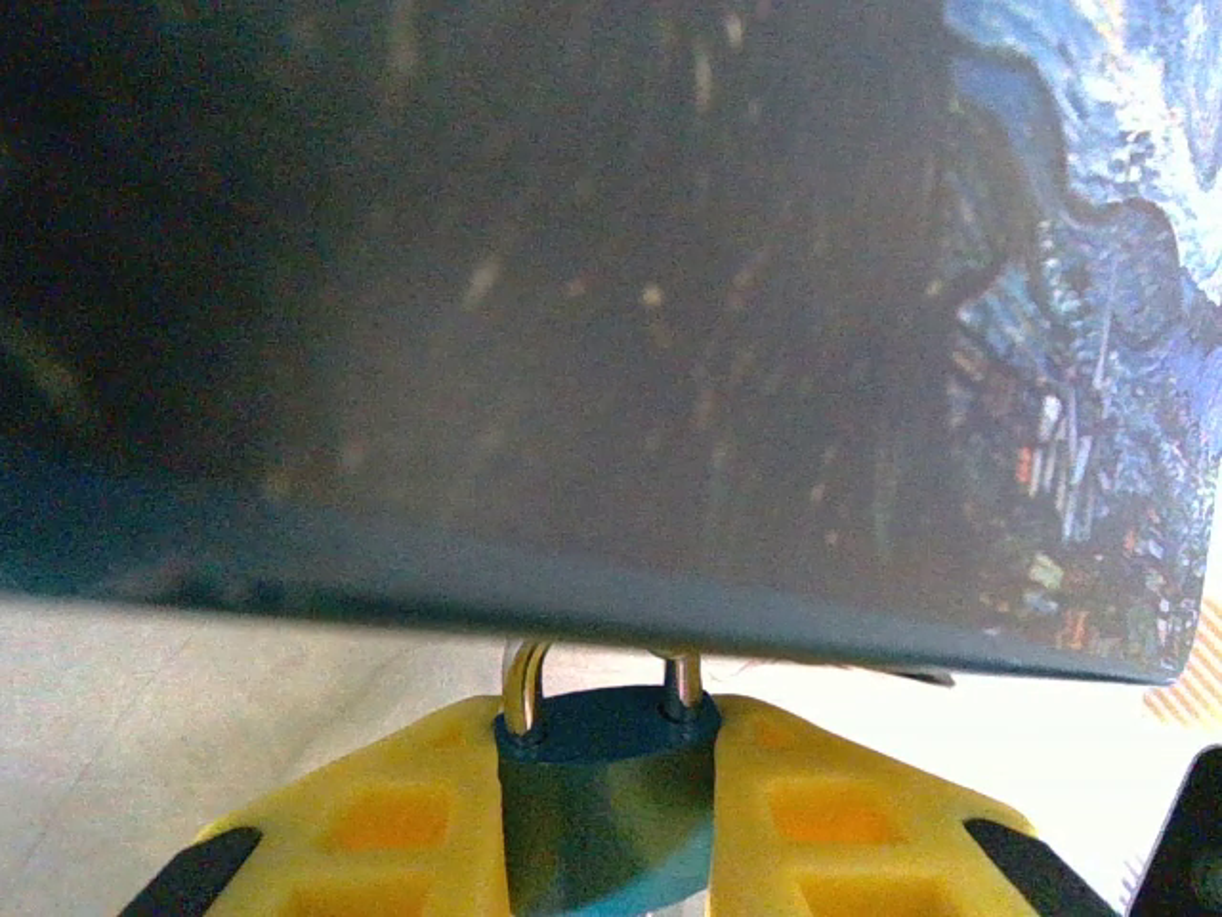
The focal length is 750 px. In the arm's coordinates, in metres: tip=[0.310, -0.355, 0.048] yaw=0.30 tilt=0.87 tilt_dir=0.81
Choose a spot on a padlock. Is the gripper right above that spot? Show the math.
Padlock: at (608, 831)
Spot straight below the gripper: (473, 688)
Gap right in the picture ~ -0.009 m, after correcting for the viewing angle (in raw pixels, the point is right of the landing spot)
Gap up in the picture ~ -0.003 m
Picture right, in the arm's axes = (cos(yaw), sin(yaw)) = (cos(0.30), sin(0.30)) = (0.955, 0.296)
Picture up, in the arm's axes = (-sin(yaw), cos(yaw)) = (-0.296, 0.955)
Move = gap right * picture right + gap up * picture up = -0.009 * (0.955, 0.296) + (-0.003) * (-0.296, 0.955) = (-0.008, -0.006) m
Target = tip + move = (0.310, -0.355) + (-0.008, -0.006) = (0.302, -0.361) m
Distance to move = sqrt((-0.008)**2 + (-0.006)**2) = 0.010 m
Lined up (within 0.02 m)? 0.010 < 0.02, so yes
